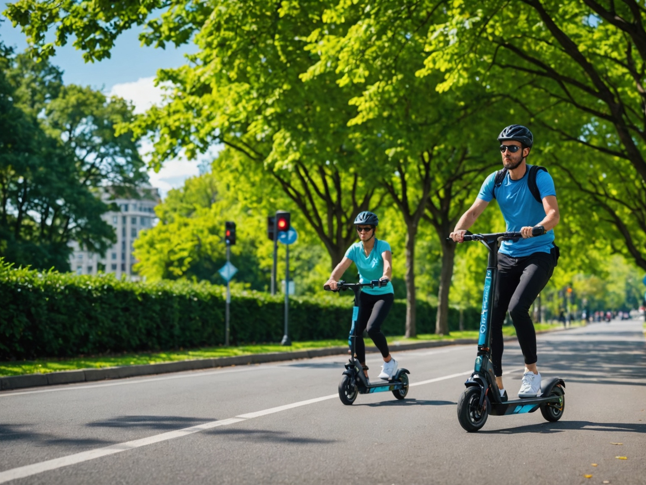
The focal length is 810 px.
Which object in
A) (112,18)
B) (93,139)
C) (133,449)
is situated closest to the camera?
(133,449)

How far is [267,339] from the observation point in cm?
2300

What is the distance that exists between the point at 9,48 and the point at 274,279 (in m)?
18.7

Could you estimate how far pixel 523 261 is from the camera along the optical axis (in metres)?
6.12

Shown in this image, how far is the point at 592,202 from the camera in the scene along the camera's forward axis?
28587mm

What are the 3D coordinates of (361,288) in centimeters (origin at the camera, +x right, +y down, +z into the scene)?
(40, 47, 826)

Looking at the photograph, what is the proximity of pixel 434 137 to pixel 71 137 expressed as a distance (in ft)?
104

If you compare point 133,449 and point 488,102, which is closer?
point 133,449

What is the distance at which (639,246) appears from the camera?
129ft

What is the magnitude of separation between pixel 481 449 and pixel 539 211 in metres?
1.90

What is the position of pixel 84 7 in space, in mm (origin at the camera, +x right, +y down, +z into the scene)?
(-4135, -4084, 14262)

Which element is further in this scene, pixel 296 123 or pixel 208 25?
pixel 296 123

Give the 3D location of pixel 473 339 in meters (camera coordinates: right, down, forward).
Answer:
(5.67, 3.66, 30.15)

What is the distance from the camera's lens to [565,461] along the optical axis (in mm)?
4962

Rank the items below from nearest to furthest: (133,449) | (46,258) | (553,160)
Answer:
(133,449), (553,160), (46,258)

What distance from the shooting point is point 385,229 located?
35.8m

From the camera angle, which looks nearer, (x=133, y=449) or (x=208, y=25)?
(x=133, y=449)

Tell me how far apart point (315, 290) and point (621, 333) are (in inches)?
911

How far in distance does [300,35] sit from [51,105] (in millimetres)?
28746

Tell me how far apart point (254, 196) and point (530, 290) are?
24.5 metres

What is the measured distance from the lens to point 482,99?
18078 mm

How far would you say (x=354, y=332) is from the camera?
321 inches

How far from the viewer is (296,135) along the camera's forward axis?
1926 centimetres
